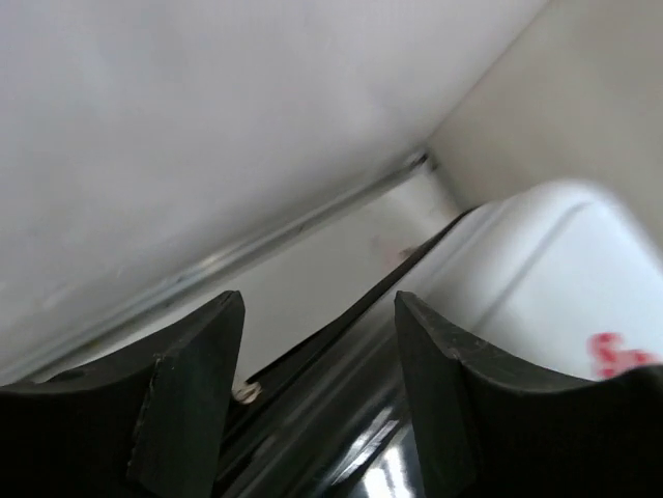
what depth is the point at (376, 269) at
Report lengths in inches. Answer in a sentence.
The camera is separated from the point at (376, 269) by 19.3 in.
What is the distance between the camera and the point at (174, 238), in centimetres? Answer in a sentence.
The z-distance from the camera to the point at (174, 238) is 32.2 cm.
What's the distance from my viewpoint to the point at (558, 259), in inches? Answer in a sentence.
The estimated depth of the point at (558, 259) from the camera is 10.4 in.
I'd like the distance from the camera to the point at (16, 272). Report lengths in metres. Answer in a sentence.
The distance between the lens and the point at (16, 272) is 0.217 m.
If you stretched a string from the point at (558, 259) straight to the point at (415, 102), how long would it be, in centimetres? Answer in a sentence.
Measured point to point, the point at (558, 259) and the point at (415, 102) are 20.4 cm apart.
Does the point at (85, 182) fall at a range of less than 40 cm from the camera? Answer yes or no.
yes
